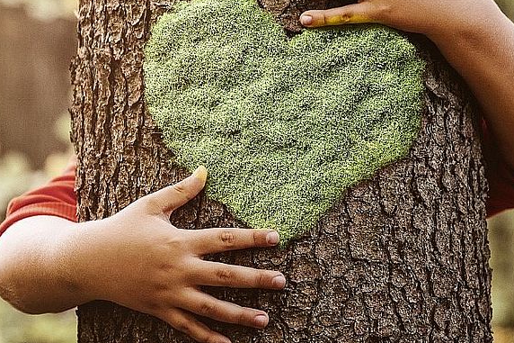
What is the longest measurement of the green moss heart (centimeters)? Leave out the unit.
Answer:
19.0
